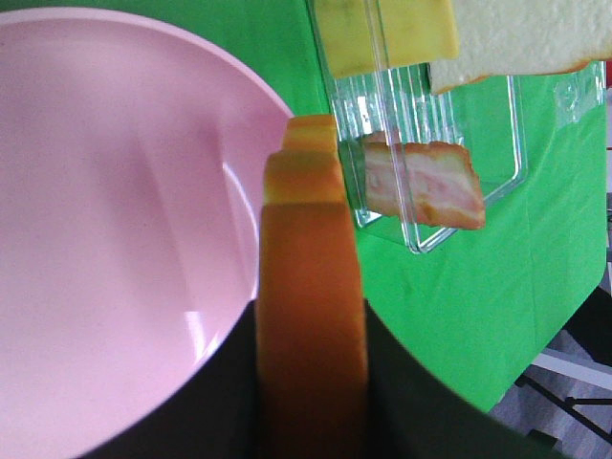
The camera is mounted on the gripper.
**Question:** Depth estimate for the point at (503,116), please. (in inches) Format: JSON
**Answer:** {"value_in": 12.9}

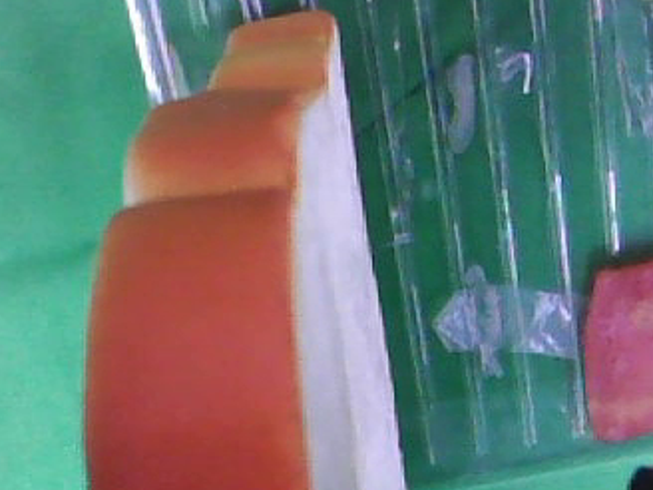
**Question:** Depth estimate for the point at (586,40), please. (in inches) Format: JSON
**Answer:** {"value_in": 7.9}

